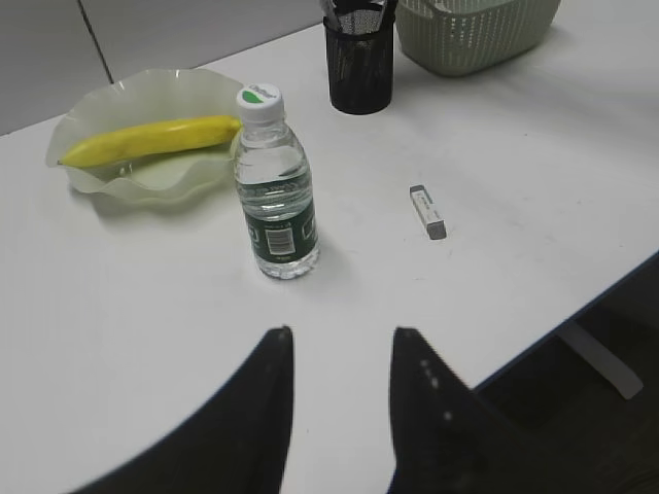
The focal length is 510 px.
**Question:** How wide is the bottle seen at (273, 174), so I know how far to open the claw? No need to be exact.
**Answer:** 6 centimeters

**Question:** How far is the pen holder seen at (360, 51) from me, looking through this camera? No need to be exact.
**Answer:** 56 centimeters

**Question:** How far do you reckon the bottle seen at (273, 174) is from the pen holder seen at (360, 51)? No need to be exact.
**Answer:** 26 centimeters

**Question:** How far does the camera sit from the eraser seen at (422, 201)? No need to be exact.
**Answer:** 49 centimeters

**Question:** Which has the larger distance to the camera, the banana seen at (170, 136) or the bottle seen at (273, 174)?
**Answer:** the banana

